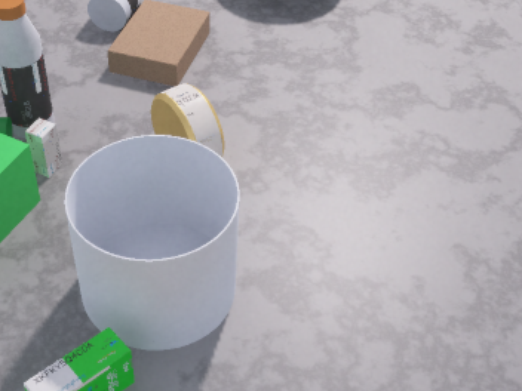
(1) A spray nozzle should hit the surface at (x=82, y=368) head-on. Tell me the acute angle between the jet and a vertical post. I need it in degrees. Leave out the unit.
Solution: 0
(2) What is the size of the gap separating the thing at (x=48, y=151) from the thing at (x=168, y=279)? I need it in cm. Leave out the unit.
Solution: 10.5
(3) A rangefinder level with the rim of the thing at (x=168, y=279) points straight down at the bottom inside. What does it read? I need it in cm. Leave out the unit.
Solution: 10.7
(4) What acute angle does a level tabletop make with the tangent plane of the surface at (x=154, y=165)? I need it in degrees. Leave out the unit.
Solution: 90
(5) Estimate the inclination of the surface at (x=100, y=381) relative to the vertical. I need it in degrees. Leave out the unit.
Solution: 1
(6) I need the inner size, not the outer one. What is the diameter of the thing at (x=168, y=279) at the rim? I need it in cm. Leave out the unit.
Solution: 13.1
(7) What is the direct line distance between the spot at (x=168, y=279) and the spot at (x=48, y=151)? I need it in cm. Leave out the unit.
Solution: 24.3
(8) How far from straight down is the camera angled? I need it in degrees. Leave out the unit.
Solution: 44
